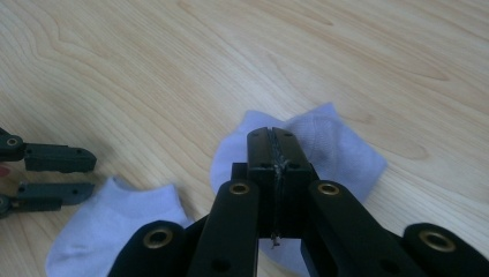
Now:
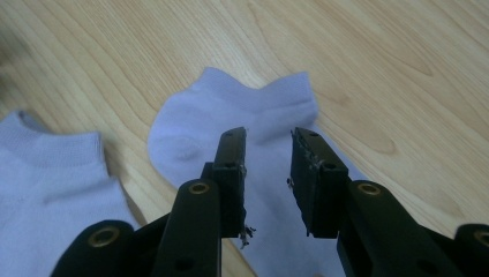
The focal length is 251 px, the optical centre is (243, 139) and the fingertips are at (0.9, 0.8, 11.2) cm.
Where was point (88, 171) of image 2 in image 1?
[171, 216]
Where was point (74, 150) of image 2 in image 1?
[158, 201]
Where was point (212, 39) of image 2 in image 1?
[245, 90]
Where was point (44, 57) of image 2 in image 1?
[121, 131]
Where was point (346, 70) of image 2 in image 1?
[365, 92]
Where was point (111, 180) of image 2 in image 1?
[188, 220]
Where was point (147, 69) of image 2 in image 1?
[198, 126]
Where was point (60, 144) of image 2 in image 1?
[147, 198]
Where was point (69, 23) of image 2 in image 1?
[134, 102]
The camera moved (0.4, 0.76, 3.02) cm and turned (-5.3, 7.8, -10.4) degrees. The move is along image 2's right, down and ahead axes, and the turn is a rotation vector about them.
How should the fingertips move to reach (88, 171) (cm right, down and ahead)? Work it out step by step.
In image 1: (171, 216)
Lens distortion: small
Without the rotation = (171, 216) rotated by (5.3, -7.8, 10.4) degrees = (123, 177)
Disparity in x = 123 - 88 = 35 px
Pixels from centre = 123 - 243 = -120 px
Depth = (focal length * move right - pixels from centre * move ahead) / disparity = (251 * 0.4 - (-120) * 3.02) / 35 = (100.4 - (-362.4)) / 35 = 462.8 / 35 = 13.2 cm
Right of the camera = (x - centre x) * depth / focal length = (88 - 243) * 13.2 / 251 = -8.2 cm
Down from the camera = (y - centre y) * depth / focal length = (171 - 139) * 13.2 / 251 = 1.7 cm
Offset = (right, down, depth) - fingertips = (-8.2, 1.7, 13.2) - (0.9, 0.8, 11.2) = (-9.1, 0.9, 2.0) cm
Between the fingers? no
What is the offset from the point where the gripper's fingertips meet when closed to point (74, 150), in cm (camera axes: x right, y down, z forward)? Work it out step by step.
In image 1: (158, 201)
Lens distortion: small
Without the rotation = (158, 201) rotated by (5.3, -7.8, 10.4) degrees = (111, 160)
Disparity in x = 111 - 74 = 37 px
Pixels from centre = 111 - 243 = -132 px
Depth = (focal length * move right - pixels from centre * move ahead) / disparity = (251 * 0.4 - (-132) * 3.02) / 37 = (100.4 - (-398.64)) / 37 = 499.04 / 37 = 13.5 cm
Right of the camera = (x - centre x) * depth / focal length = (74 - 243) * 13.5 / 251 = -9.1 cm
Down from the camera = (y - centre y) * depth / focal length = (150 - 139) * 13.5 / 251 = 0.6 cm
Offset = (right, down, depth) - fingertips = (-9.1, 0.6, 13.5) - (0.9, 0.8, 11.2) = (-10.0, -0.2, 2.3) cm
Between the fingers? no
